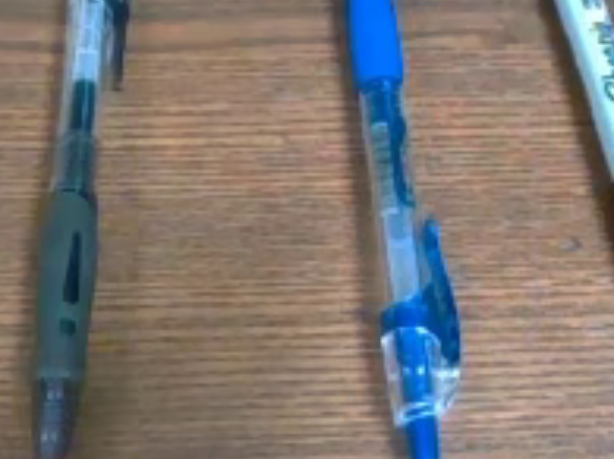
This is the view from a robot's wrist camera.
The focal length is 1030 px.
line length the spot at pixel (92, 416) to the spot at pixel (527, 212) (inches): 4.0
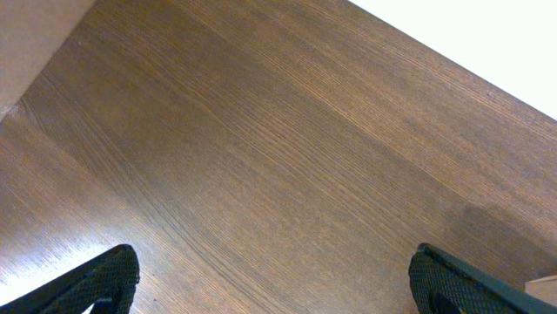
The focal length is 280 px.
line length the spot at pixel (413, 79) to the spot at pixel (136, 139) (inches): 15.9
